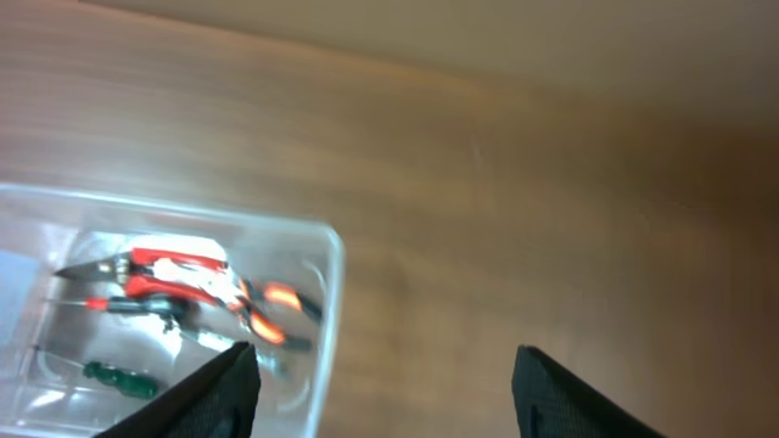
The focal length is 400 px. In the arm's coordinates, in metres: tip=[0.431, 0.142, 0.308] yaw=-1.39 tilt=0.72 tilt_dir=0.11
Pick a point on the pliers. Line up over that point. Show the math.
Pliers: at (155, 273)
Going straight down, the gripper lands at: (366, 342)
Error right in the image ≈ -0.219 m
Error up in the image ≈ 0.064 m
Image right, in the arm's axes = (cos(yaw), sin(yaw)) = (cos(-1.39), sin(-1.39)) = (0.180, -0.984)
Image up, in the arm's axes = (-sin(yaw), cos(yaw)) = (0.984, 0.180)
Move = error right × image right + error up × image up = -0.219 × (0.180, -0.984) + 0.064 × (0.984, 0.180) = (0.024, 0.227) m
Target = tip + move = (0.431, 0.142) + (0.024, 0.227) = (0.455, 0.369) m
Length of the move = √(0.024² + 0.227²) = 0.228 m
Already lined up (within 0.02 m)? 0.228 ≥ 0.02, so no
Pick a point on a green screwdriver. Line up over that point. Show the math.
Green screwdriver: at (136, 385)
Going straight down, the gripper lands at: (366, 342)
Error right in the image ≈ -0.222 m
Error up in the image ≈ -0.044 m
Image right, in the arm's axes = (cos(yaw), sin(yaw)) = (cos(-1.39), sin(-1.39)) = (0.180, -0.984)
Image up, in the arm's axes = (-sin(yaw), cos(yaw)) = (0.984, 0.180)
Move = error right × image right + error up × image up = -0.222 × (0.180, -0.984) + (-0.044) × (0.984, 0.180) = (-0.083, 0.211) m
Target = tip + move = (0.431, 0.142) + (-0.083, 0.211) = (0.348, 0.353) m
Length of the move = √((-0.083)² + 0.211²) = 0.227 m
Already lined up (within 0.02 m)? 0.227 ≥ 0.02, so no
